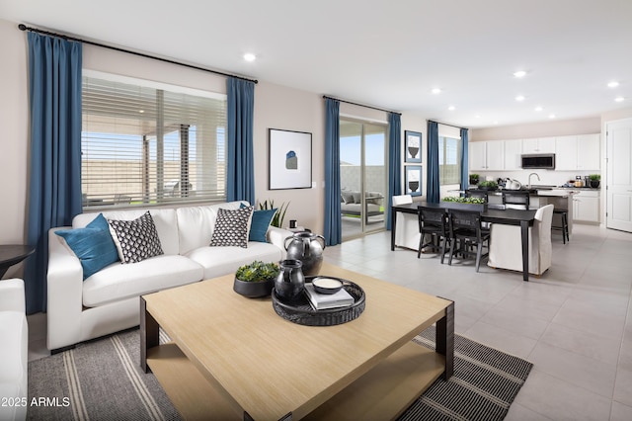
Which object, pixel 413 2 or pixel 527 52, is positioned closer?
pixel 413 2

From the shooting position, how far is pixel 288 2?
2.71 meters

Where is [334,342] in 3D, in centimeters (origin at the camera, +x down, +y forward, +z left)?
(62, 164, -9)

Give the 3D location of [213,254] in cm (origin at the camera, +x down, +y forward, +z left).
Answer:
(43, 338, 100)

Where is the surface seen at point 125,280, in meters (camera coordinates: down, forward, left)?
(0.54, 2.67, 1.47)

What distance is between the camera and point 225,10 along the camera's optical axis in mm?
2842

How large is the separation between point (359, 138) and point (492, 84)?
2.35 meters

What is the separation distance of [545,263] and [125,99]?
16.9ft

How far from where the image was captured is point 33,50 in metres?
3.06

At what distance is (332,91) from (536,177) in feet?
21.8

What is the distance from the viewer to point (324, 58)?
402 centimetres

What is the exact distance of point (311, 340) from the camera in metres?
1.67

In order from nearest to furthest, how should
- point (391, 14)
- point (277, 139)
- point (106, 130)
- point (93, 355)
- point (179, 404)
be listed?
point (179, 404) < point (93, 355) < point (391, 14) < point (106, 130) < point (277, 139)

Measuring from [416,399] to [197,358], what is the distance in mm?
1184

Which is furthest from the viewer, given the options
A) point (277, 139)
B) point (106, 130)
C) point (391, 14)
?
point (277, 139)

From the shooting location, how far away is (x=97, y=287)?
2.54 metres

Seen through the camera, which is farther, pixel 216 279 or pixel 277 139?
pixel 277 139

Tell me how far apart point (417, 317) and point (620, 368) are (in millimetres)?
1491

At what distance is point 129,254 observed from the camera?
9.77 feet

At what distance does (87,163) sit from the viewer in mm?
3471

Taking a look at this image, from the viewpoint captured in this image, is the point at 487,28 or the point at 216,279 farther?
the point at 487,28

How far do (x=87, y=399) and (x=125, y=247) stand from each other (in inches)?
52.7

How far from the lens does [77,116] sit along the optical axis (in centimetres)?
327
